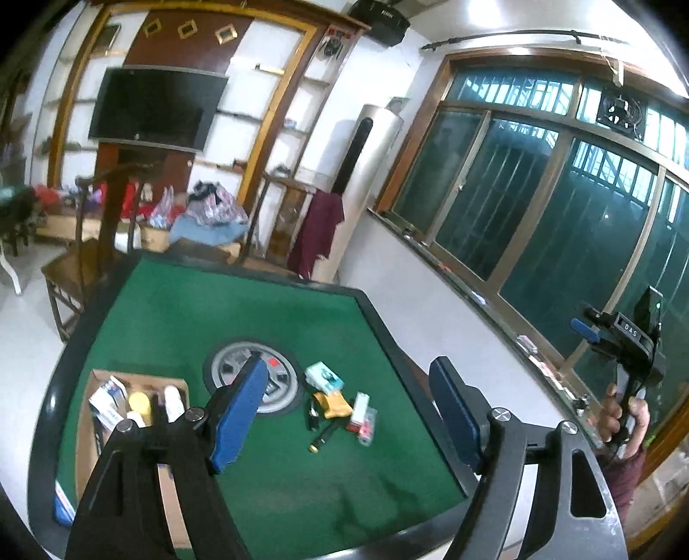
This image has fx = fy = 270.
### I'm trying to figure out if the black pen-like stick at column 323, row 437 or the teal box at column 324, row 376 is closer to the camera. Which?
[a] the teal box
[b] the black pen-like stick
[b]

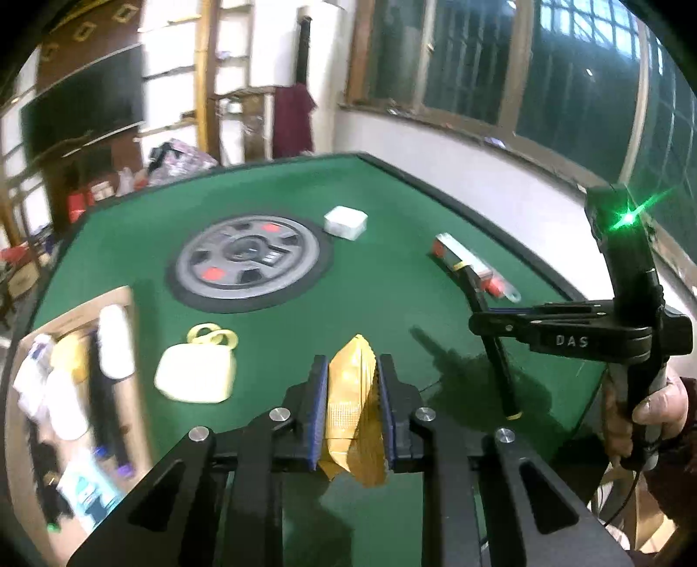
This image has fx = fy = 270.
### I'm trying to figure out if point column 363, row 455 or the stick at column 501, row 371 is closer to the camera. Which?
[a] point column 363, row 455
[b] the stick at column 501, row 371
[a]

